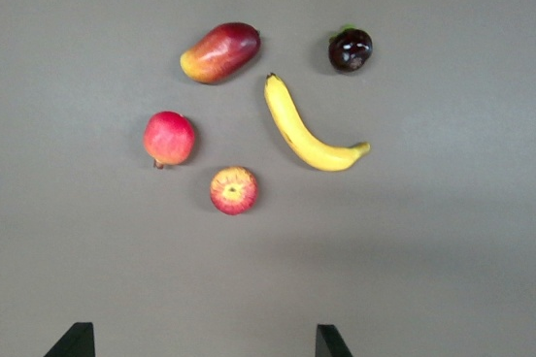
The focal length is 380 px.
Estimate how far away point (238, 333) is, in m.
0.656
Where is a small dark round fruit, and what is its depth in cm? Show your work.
Position in the image: (351, 45)
Opposite edges: (339, 34), (362, 66)
Size in the image = sqrt((362 - 339)**2 + (66 - 34)**2) = 39 px
Actual size ~ 5.6 cm
Distance from the camera = focal length * actual size / size in the image = 380 * 5.6 / 39 = 54.6 cm
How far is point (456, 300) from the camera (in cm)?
62.1
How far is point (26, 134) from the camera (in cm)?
62.6
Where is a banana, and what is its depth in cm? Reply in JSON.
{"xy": [323, 156], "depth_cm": 56.5}
